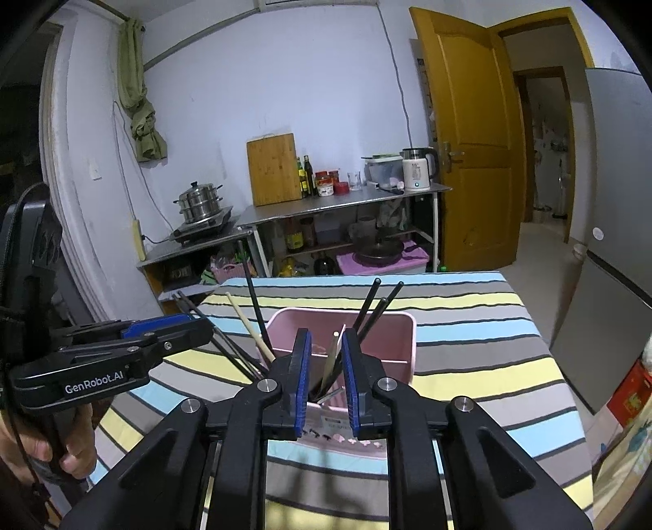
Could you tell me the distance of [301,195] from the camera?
5.058 ft

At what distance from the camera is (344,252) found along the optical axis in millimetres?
1636

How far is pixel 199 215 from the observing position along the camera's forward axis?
49.03 inches

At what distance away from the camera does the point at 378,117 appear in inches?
55.96

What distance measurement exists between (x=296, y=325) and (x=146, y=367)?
0.614ft

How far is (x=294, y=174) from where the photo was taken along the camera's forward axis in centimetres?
146.3

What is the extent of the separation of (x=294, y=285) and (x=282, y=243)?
999 millimetres

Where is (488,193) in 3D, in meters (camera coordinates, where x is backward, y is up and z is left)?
(-1.389, 0.548, -1.123)

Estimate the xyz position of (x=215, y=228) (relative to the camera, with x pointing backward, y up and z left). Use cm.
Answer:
(-120.1, 23.3, 56.5)

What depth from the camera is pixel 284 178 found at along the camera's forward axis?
4.835ft

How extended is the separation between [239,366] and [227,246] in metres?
1.189

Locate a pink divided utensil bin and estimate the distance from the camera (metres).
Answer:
(404,330), 0.232 metres

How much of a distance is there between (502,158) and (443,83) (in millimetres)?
673

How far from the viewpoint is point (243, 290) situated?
635 millimetres

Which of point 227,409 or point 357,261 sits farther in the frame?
point 357,261

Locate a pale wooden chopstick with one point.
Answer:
(332, 355)

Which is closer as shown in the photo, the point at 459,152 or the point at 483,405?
the point at 483,405

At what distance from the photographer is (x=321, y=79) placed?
1271 millimetres
